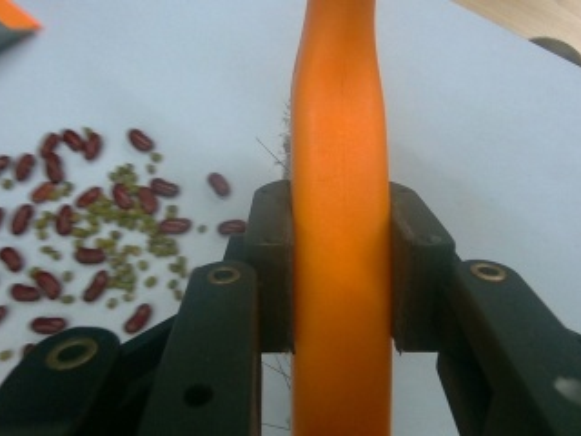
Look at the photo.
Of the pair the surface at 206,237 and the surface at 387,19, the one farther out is the surface at 387,19.
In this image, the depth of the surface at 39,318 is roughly 18.2 cm.
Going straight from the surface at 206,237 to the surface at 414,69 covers 16.2 cm.
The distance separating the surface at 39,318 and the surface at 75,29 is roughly 17.8 cm.
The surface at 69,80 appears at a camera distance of 23.5 cm.
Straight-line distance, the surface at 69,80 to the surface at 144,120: 5.5 cm.
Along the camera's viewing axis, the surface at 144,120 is 22.5 cm out.
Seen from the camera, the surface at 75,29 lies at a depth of 24.9 cm.
